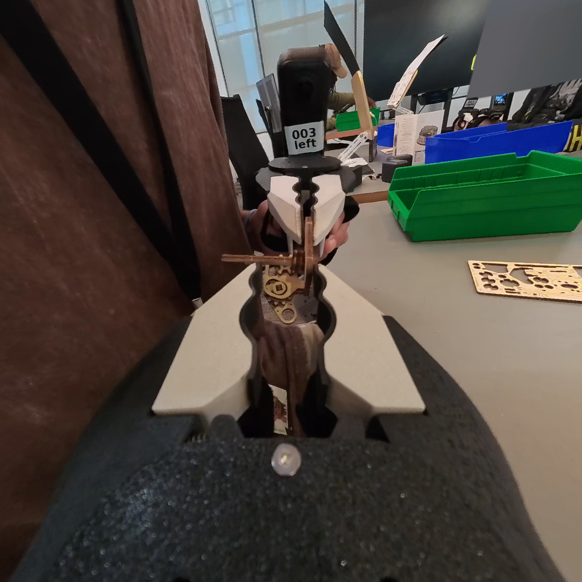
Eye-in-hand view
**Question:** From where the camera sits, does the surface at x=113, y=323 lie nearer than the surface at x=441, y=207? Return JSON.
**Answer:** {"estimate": true}

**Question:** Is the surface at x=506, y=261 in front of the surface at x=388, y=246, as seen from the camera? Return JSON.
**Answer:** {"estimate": true}

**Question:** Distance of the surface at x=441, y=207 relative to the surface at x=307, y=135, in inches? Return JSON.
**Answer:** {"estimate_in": 12.2}

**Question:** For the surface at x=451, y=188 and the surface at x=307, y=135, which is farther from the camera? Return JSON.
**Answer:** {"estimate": "surface at x=451, y=188"}

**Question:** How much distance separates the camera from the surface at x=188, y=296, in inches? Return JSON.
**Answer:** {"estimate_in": 8.5}

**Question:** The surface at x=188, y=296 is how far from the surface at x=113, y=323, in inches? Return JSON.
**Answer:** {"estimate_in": 2.9}

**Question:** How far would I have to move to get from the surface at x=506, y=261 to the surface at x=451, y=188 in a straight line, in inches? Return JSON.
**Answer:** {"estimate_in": 5.8}

